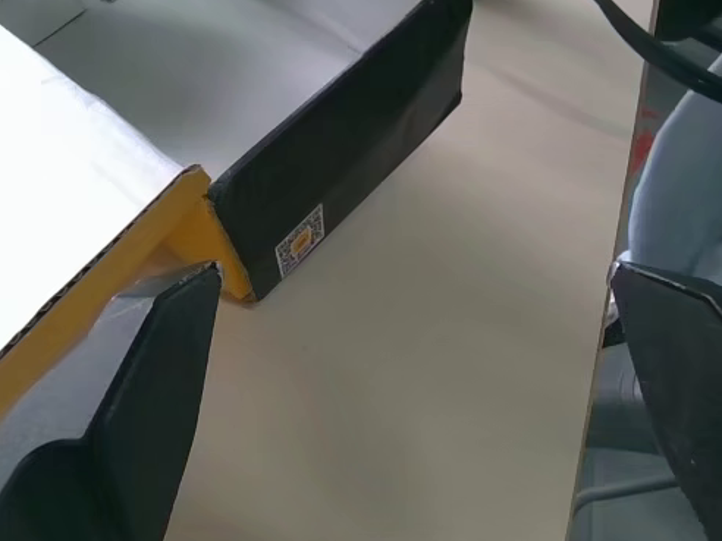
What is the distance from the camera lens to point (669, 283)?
0.086m

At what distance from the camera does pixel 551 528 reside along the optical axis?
0.570 ft

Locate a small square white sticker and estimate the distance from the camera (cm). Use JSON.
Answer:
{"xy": [300, 239], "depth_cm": 20.0}

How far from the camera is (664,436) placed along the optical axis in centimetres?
8.6

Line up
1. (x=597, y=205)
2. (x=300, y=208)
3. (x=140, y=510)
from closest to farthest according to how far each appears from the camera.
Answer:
(x=140, y=510) → (x=300, y=208) → (x=597, y=205)

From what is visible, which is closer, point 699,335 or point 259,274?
point 699,335

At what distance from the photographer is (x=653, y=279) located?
3.60 inches

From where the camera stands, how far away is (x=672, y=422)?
84 mm

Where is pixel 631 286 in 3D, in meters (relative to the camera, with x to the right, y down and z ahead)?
(0.046, 0.003, 0.098)

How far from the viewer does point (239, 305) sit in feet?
0.638

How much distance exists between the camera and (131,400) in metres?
0.066

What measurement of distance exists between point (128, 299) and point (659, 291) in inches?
3.11

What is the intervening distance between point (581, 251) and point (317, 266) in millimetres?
110

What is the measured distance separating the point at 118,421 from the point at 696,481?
75mm

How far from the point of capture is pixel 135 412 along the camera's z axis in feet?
0.220

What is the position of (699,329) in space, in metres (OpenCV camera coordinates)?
(0.046, 0.008, 0.078)

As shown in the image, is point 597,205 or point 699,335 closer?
point 699,335
